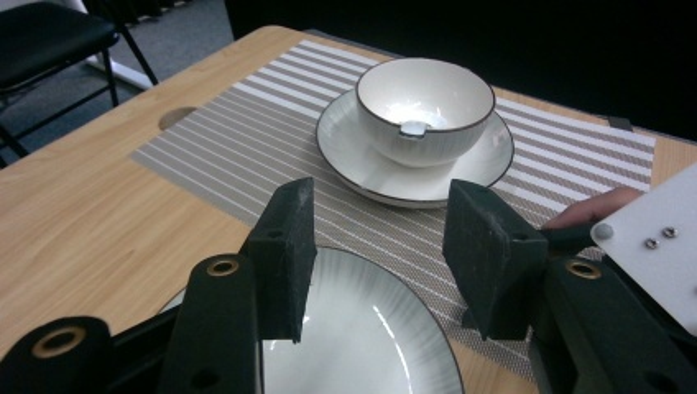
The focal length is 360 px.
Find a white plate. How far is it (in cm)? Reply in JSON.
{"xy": [398, 184], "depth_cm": 31.8}
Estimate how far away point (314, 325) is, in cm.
22.8
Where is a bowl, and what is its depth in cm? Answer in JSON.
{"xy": [426, 100], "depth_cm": 34.2}
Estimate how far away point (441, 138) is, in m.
0.267
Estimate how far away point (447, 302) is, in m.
0.252
